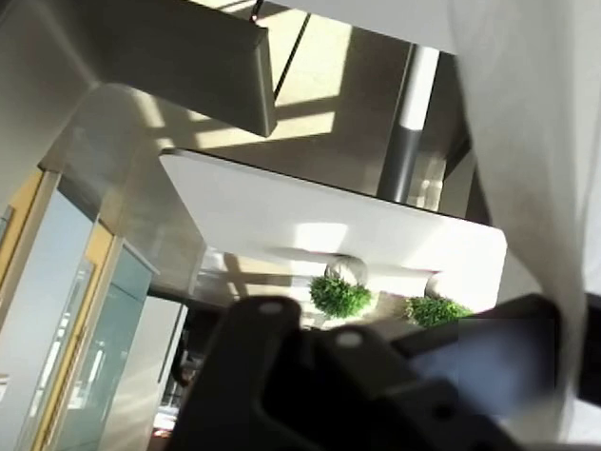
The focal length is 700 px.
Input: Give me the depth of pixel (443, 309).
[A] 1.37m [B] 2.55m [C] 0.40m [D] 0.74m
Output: A
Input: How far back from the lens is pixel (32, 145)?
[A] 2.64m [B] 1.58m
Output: B
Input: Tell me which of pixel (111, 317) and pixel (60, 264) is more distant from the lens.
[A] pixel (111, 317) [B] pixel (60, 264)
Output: A
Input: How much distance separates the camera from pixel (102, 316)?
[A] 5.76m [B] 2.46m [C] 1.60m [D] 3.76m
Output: A
